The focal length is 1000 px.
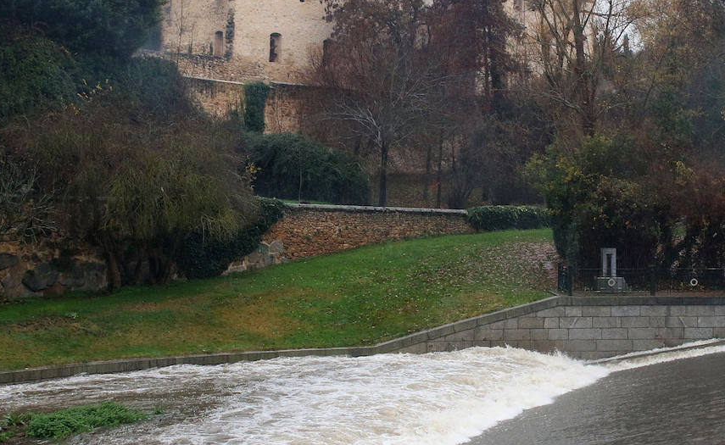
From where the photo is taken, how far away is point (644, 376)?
1815 cm

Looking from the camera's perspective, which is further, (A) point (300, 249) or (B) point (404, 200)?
(B) point (404, 200)

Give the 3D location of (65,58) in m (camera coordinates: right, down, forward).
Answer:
(-9.29, -5.12, 32.05)

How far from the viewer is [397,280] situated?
26.0m

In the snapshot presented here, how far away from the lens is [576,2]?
91.0ft

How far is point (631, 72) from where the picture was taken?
108 ft

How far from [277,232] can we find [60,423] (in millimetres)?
17210

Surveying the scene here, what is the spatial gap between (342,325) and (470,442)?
965 centimetres

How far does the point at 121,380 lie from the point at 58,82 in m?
15.5

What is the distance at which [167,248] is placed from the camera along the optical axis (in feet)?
86.6

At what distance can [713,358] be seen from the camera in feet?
63.6

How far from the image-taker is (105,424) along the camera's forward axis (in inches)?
542

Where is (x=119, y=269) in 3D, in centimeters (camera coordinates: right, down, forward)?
(-613, 121, 2570)

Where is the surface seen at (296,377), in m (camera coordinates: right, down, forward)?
(-1.18, 2.77, 17.89)

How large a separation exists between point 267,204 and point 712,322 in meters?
13.5

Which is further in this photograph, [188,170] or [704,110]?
[704,110]

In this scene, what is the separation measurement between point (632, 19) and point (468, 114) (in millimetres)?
13595

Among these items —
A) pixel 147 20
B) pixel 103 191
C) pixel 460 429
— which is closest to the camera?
pixel 460 429

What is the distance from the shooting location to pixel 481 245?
97.6 feet

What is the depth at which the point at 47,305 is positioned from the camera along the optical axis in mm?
23006

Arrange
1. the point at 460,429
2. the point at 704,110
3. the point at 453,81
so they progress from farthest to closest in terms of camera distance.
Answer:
the point at 453,81 → the point at 704,110 → the point at 460,429

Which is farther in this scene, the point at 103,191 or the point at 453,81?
the point at 453,81

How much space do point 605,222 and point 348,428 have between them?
12.9 m
